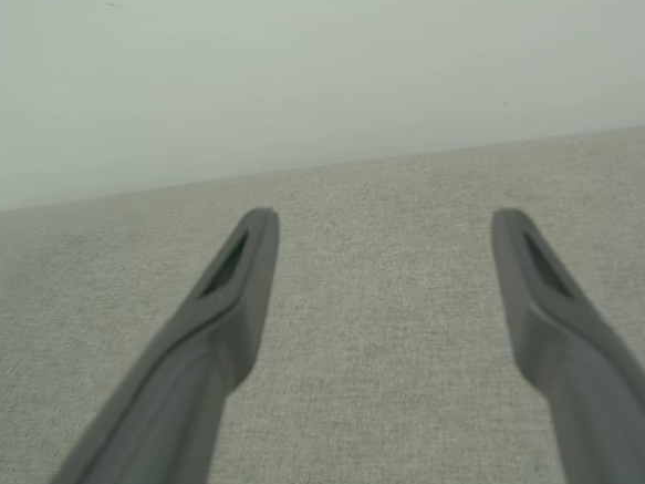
[request] Farther one, the surface at (513,178) or the surface at (136,177)?
[reply] surface at (136,177)
[request] How far apart, point to point, are the surface at (287,21) and the surface at (136,177), in centimetres? Digits only.
[reply] 30.7
[request] Please determine how far apart the surface at (513,178) and the surface at (392,63) are. Use centimetres. Digits only.
[reply] 25.4
[request] how far is it the surface at (620,376) to the surface at (475,237)
Use centimetres. Digits only.
[reply] 27.0
[request] Quick one: depth of the surface at (620,376), in centimetres? Digits only.
[reply] 6.8
[request] Looking at this photo, what's the depth of the surface at (146,210), in centimetres? Digits only.
[reply] 50.0
[request] Where along the depth axis is the surface at (475,237), counting from the camera, in centimetres? Digits only.
[reply] 33.1
[request] depth of the surface at (287,21)
Use centimetres. Digits only.
[reply] 57.2
